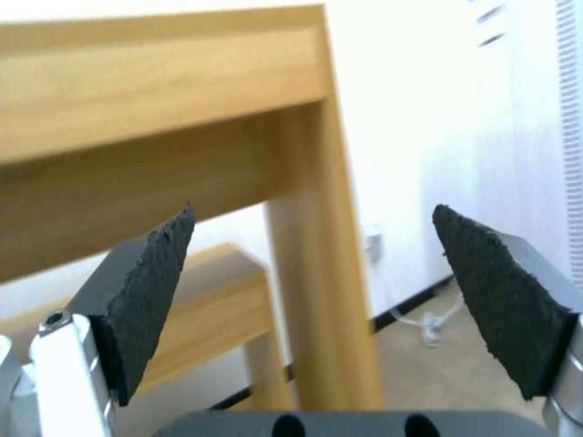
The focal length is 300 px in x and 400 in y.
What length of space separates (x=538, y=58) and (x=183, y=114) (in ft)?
3.178

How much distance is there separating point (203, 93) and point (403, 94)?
1.194m

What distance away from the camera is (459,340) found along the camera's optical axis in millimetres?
1144

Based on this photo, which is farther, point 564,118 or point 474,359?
point 474,359

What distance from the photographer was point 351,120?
4.042 feet

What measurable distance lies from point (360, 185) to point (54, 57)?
108.9 cm

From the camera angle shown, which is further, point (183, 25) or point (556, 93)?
point (556, 93)

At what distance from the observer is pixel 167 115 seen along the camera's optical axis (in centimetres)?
35.1

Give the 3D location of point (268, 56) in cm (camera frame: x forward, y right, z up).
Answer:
(40.1, -3.3, 16.7)

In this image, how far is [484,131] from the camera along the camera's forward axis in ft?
3.244

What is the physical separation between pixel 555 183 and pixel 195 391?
47.04 inches

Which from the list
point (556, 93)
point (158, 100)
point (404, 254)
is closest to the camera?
point (158, 100)

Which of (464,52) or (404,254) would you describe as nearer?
(464,52)

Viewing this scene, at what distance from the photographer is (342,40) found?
1207 millimetres

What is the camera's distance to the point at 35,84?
30.3 centimetres

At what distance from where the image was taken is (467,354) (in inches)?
42.16

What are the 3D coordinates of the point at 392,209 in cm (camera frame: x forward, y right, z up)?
(132.0, 44.8, 3.5)

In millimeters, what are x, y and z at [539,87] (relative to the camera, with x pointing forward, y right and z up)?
(825, 701, 282)

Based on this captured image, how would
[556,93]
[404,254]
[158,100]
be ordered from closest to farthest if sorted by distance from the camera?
[158,100]
[556,93]
[404,254]

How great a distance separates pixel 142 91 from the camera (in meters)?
0.341

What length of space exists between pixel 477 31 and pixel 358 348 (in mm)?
916

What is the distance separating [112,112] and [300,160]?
29.4cm

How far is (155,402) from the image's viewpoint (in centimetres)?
93.0
